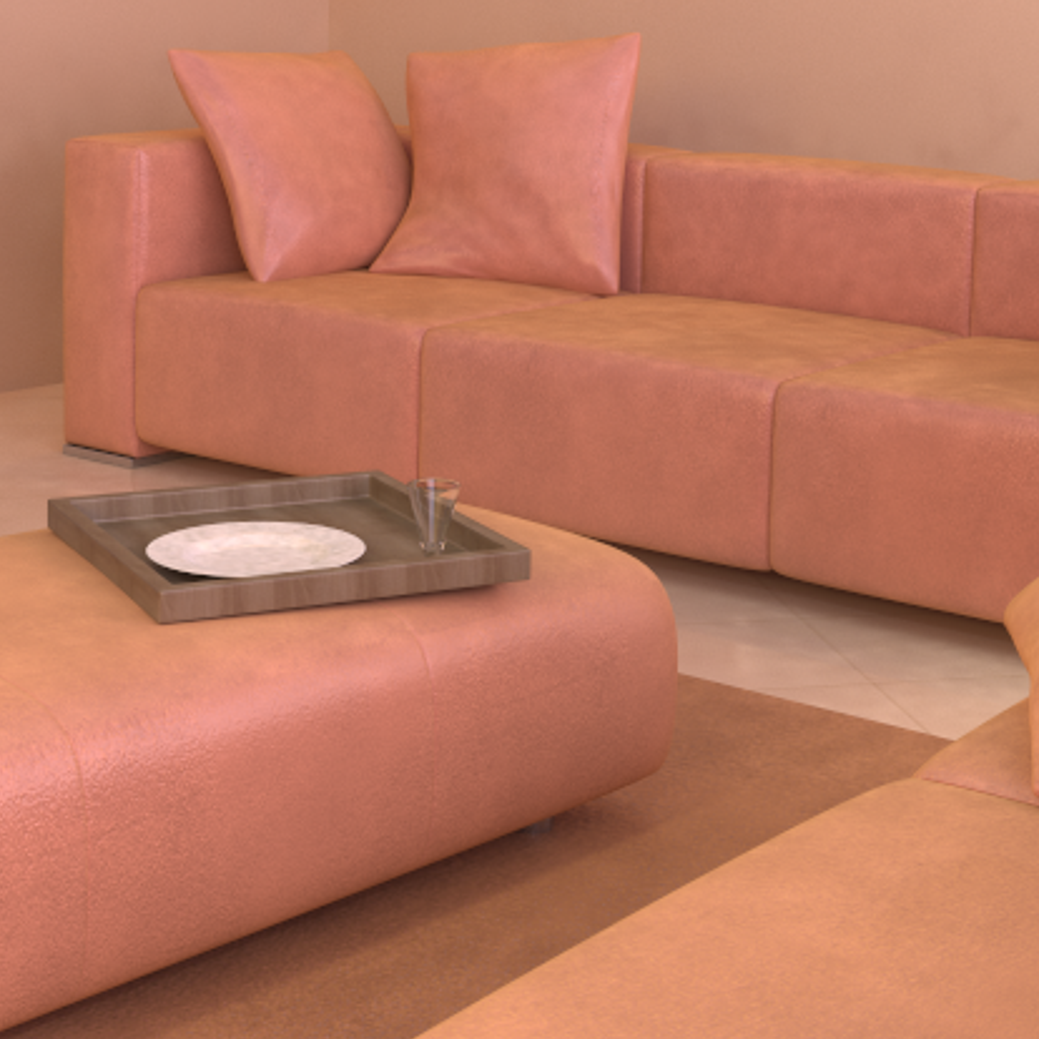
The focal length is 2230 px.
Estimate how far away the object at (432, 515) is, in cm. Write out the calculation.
Edge pixels: (432, 477), (432, 553)
True span ~ 8.5 cm
Apparent span = 553 - 477 = 76 px
Distance = focal length * true span / apparent span = 2230 * 8.5 / 76 = 249.4 cm
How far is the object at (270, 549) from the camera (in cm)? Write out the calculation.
Edge pixels: (146, 549), (366, 549)
True span ~ 24.5 cm
Apparent span = 366 - 146 = 220 px
Distance = focal length * true span / apparent span = 2230 * 24.5 / 220 = 248.3 cm
